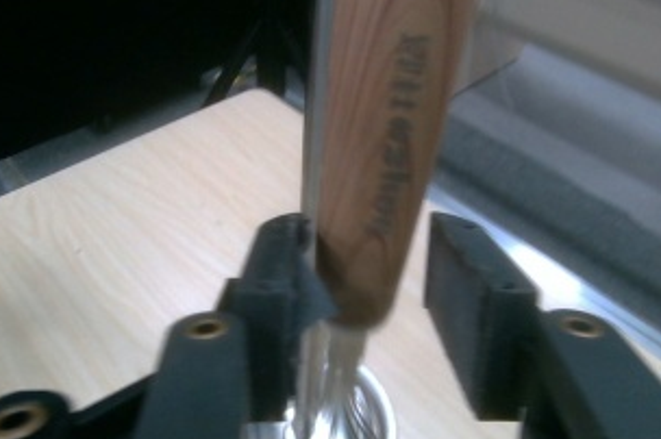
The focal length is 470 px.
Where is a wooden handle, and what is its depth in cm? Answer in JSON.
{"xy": [403, 3], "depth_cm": 7.8}
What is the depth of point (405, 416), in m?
0.386
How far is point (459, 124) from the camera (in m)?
1.812
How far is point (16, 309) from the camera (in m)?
0.431
